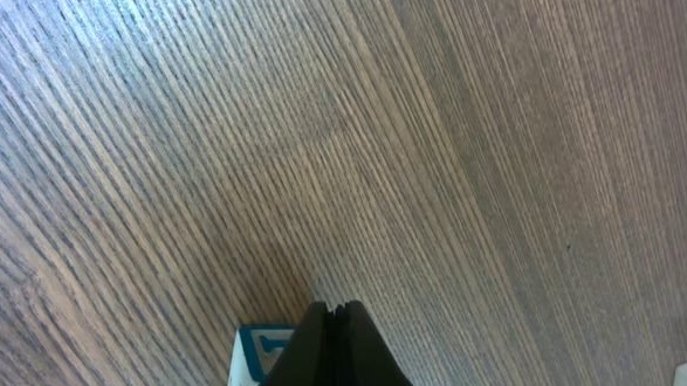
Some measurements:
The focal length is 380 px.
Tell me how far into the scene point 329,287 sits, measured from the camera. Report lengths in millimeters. 125 mm
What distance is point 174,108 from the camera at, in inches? 4.0 in
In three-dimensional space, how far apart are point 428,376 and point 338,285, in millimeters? 56 mm
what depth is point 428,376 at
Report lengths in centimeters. 14.6 cm
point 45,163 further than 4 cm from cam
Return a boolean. true
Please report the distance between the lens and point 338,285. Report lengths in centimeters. 12.6 cm
